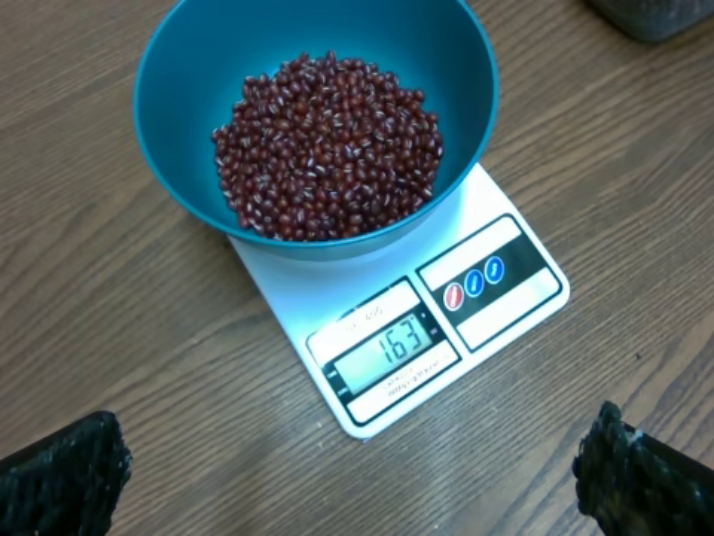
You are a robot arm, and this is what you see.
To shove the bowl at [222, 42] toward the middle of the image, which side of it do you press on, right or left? Left
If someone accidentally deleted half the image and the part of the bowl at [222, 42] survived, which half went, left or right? Right
